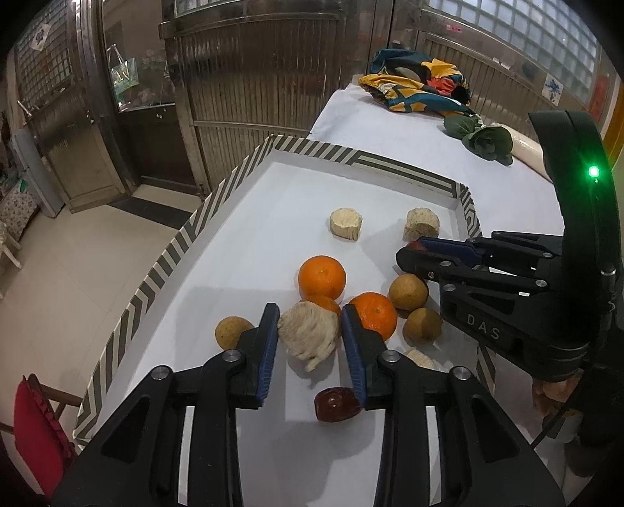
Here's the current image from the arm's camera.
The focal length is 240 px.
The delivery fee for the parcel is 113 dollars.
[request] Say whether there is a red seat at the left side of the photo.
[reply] Yes, there is a red seat at the lower left.
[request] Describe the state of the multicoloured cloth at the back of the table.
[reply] Crumpled in a heap
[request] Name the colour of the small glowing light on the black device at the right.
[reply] Green
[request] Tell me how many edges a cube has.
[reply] A cube has 12 edges.
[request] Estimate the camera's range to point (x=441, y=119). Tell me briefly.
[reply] I'd say 43.2 cm.
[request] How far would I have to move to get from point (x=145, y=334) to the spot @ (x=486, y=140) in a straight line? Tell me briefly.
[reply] About 58.6 cm, straight-line.
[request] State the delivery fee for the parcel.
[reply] The delivery fee for the parcel is 113 dollars.
